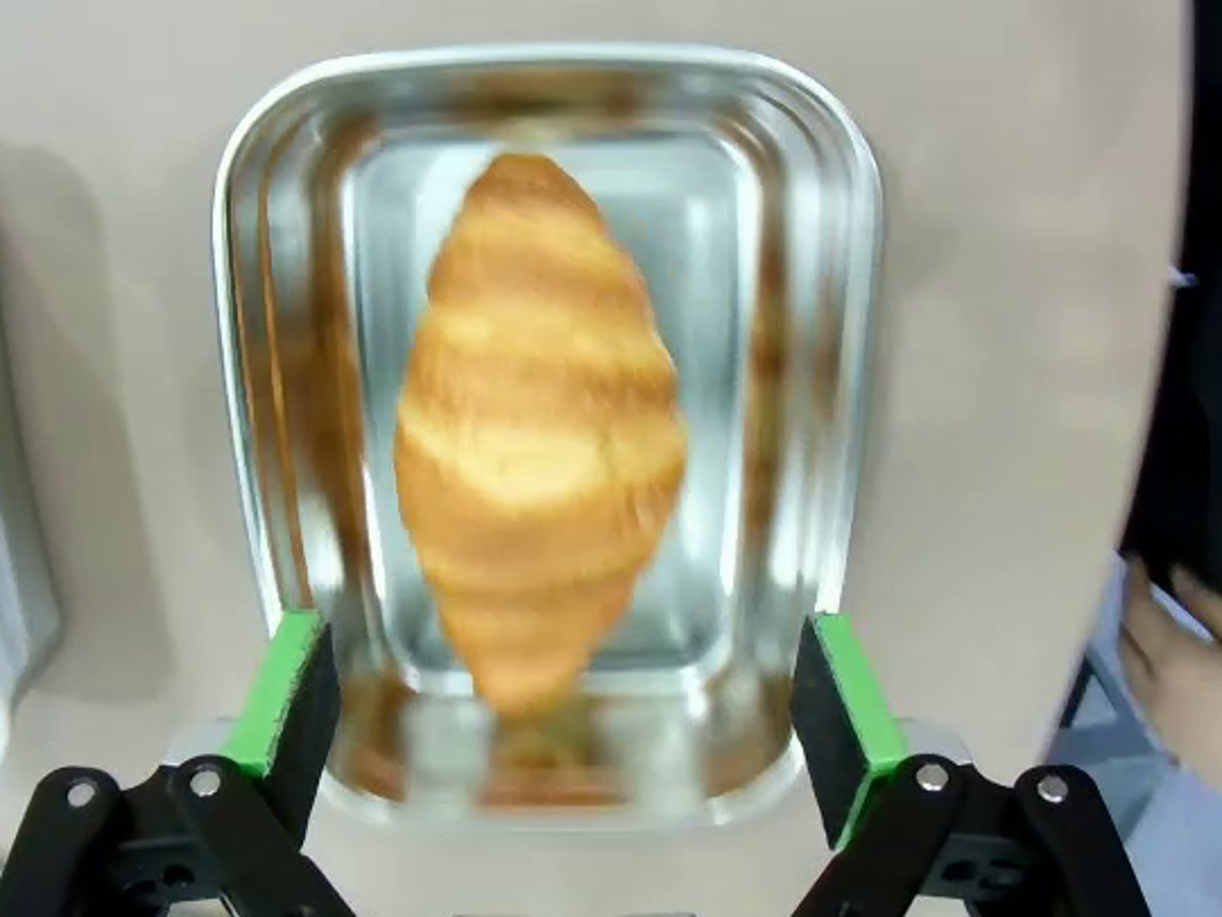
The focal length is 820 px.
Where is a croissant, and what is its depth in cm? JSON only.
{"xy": [539, 431], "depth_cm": 16.5}
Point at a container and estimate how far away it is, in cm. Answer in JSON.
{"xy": [729, 170], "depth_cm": 19.1}
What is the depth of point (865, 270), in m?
0.15
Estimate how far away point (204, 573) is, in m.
0.23
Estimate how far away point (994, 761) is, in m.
0.25
